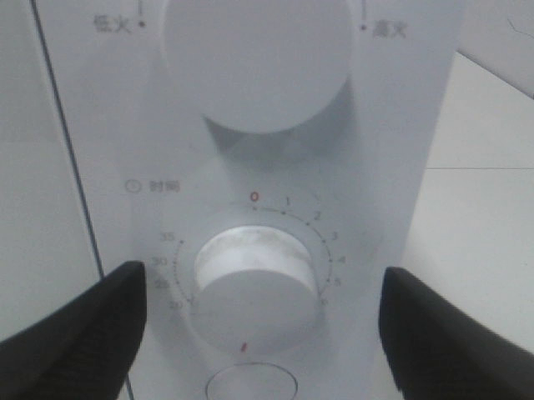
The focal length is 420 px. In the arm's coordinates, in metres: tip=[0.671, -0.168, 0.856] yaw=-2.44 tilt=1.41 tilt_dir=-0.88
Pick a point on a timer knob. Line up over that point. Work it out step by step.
Timer knob: at (251, 262)
Going straight down, the gripper lands at: (268, 293)
Error right in the picture ≈ -0.006 m
Error up in the picture ≈ -0.005 m (as if seen from straight overhead; perspective puts the point's pixel above the landing spot)
Picture right, in the arm's axes = (cos(yaw), sin(yaw)) = (cos(-2.44), sin(-2.44)) = (-0.764, -0.645)
Picture up, in the arm's axes = (-sin(yaw), cos(yaw)) = (0.645, -0.764)
Move = error right × picture right + error up × picture up = -0.006 × (-0.764, -0.645) + (-0.005) × (0.645, -0.764) = (0.001, 0.008) m
Goal = tip + move = (0.671, -0.168) + (0.001, 0.008) = (0.672, -0.160) m
Length of the move = √(0.001² + 0.008²) = 0.008 m
Lined up before the move (within 0.02 m)? 0.008 < 0.02, so yes
